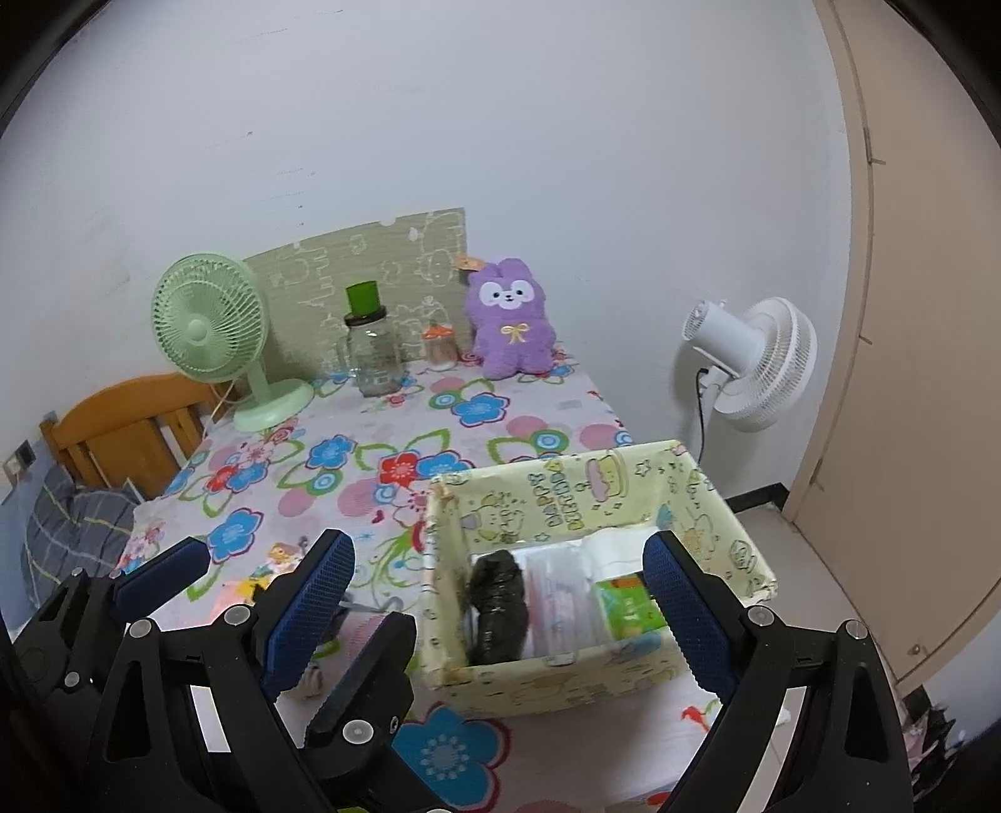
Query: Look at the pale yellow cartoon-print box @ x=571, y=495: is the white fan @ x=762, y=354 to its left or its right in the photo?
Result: right
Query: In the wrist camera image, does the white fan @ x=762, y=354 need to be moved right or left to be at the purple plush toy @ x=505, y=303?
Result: left
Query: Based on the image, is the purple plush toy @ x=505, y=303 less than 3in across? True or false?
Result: False.
